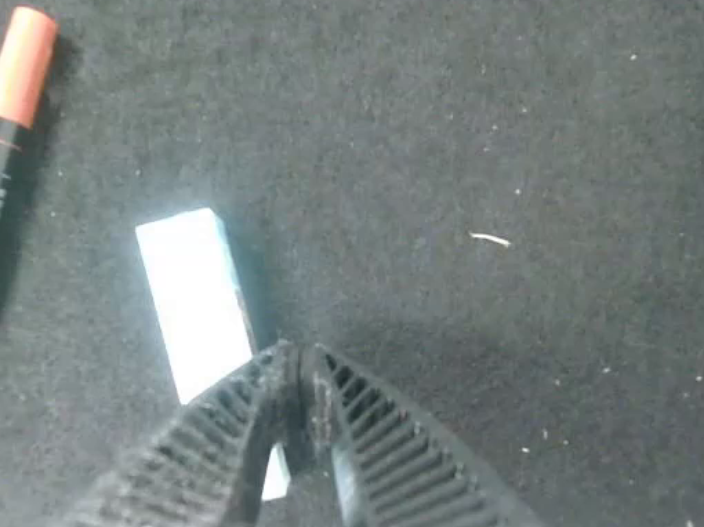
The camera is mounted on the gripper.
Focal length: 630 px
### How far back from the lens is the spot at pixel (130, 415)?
approximately 144 mm

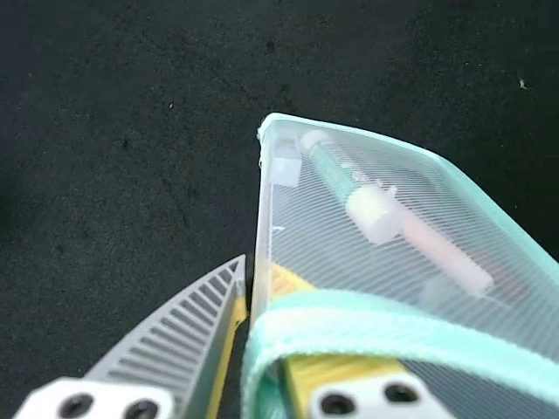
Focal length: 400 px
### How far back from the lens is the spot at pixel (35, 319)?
approximately 275 mm

